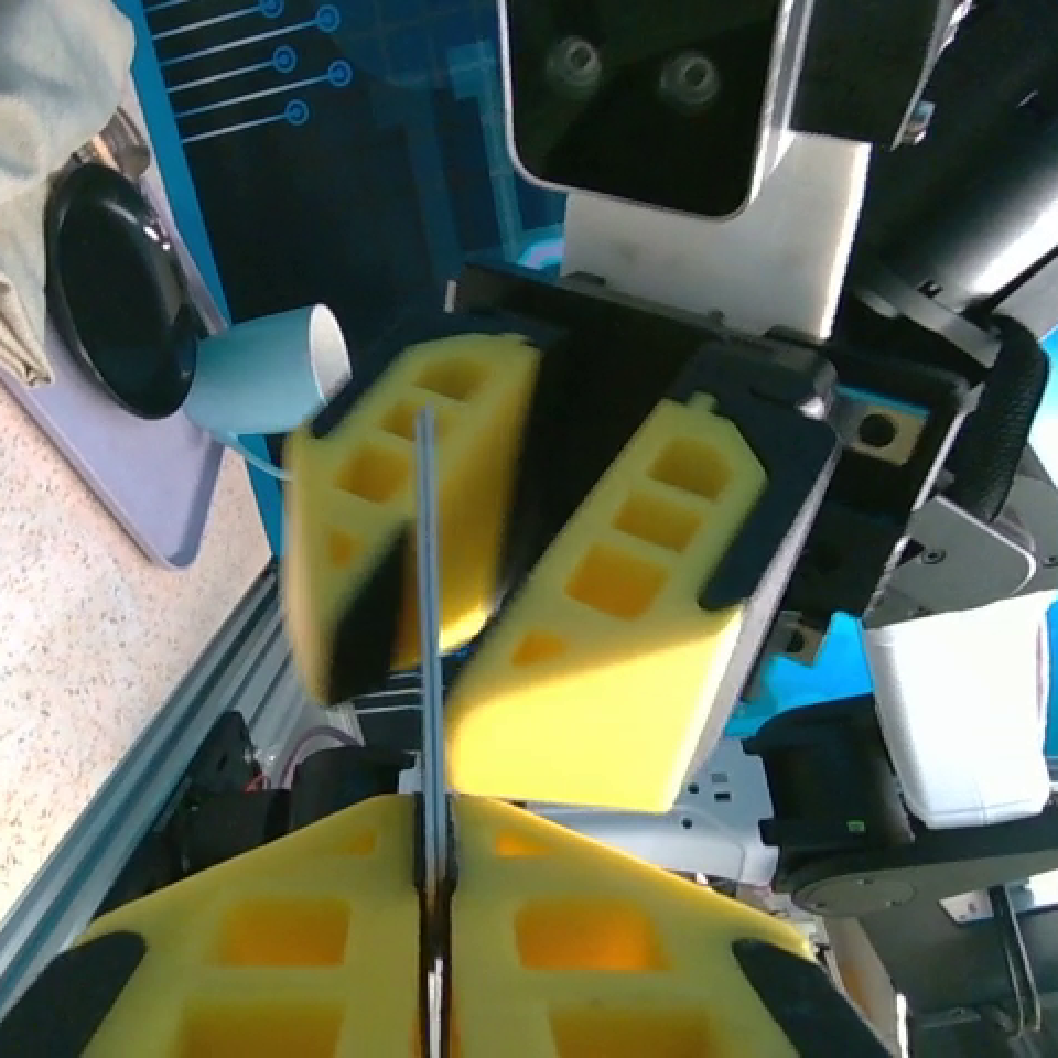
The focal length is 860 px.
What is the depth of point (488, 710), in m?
0.100
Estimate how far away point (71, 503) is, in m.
0.466
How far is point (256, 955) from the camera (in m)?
0.069
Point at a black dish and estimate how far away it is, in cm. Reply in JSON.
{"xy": [124, 314], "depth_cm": 51.3}
